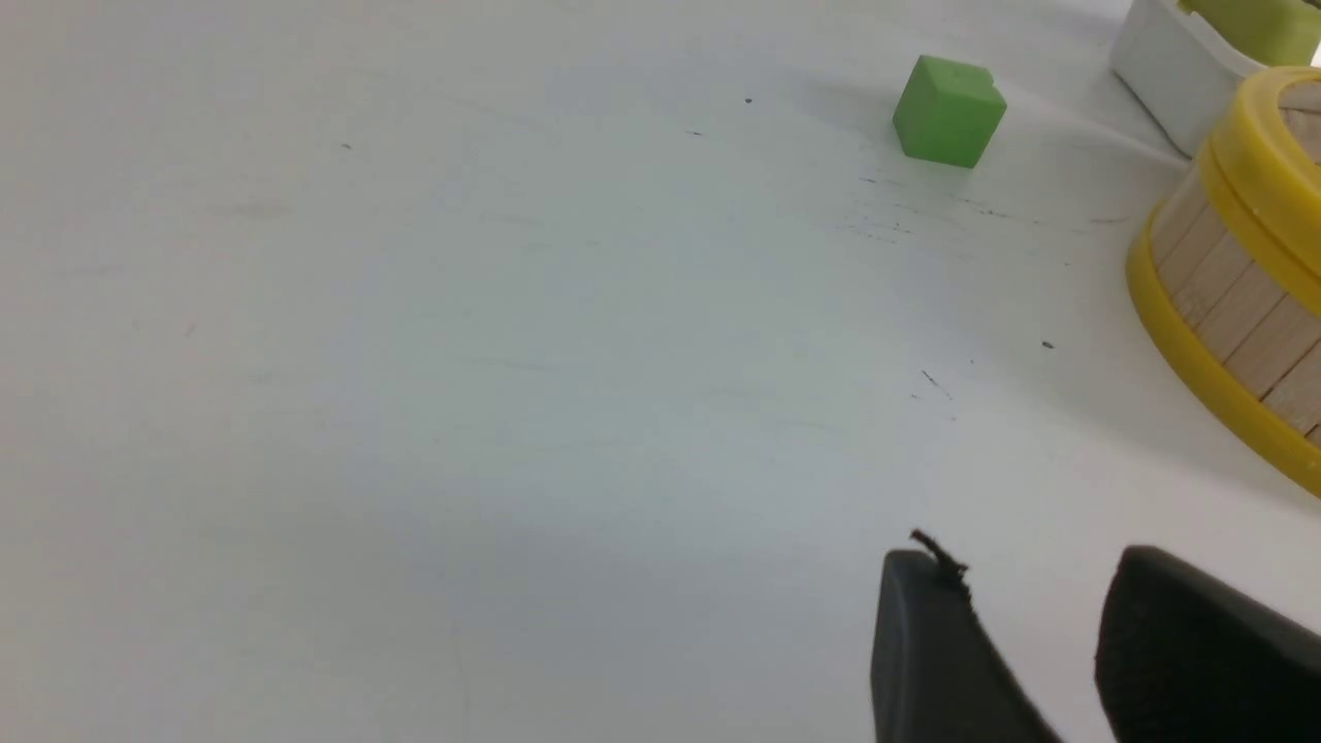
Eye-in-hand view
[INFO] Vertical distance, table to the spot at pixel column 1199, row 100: 1.3 inches
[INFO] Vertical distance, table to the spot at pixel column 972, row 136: 0.7 inches
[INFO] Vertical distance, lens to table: 7.6 inches
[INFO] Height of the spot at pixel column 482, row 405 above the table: 0.0 inches
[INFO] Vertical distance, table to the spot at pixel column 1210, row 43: 2.4 inches
